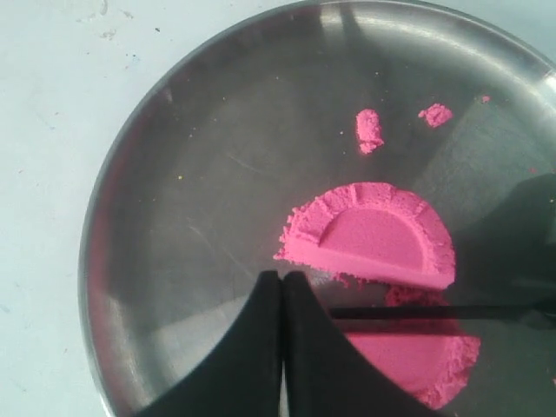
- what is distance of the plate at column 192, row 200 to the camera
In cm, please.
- 21.3 centimeters
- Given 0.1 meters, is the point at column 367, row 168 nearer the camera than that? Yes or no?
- No
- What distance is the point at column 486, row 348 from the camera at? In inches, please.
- 7.6 inches
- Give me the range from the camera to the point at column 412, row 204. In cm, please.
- 18.3 centimeters
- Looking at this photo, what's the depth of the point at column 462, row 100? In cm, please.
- 22.2 centimeters
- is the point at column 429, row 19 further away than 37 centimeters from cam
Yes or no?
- No
